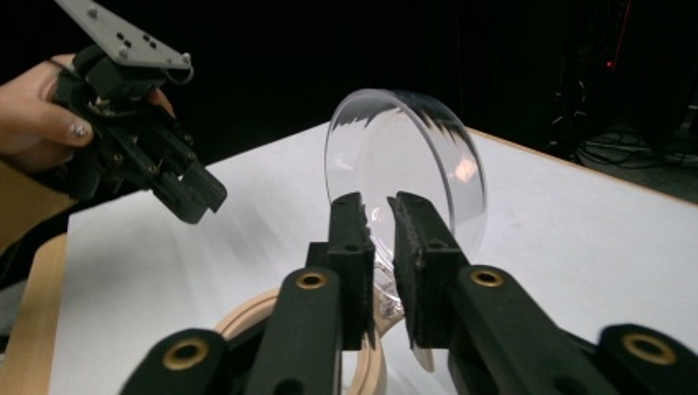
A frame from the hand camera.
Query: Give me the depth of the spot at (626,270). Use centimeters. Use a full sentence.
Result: The depth of the spot at (626,270) is 26.5 cm.
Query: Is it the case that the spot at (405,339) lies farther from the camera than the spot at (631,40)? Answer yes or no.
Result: no
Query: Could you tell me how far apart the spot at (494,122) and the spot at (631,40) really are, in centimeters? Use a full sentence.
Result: The distance separating the spot at (494,122) and the spot at (631,40) is roughly 62.5 cm.
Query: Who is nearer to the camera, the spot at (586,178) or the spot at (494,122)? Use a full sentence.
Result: Comparing the spot at (586,178) with the spot at (494,122), the nearer to the camera is the spot at (586,178).
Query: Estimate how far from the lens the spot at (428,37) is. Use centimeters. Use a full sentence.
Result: The range from the camera to the spot at (428,37) is 136.5 cm.
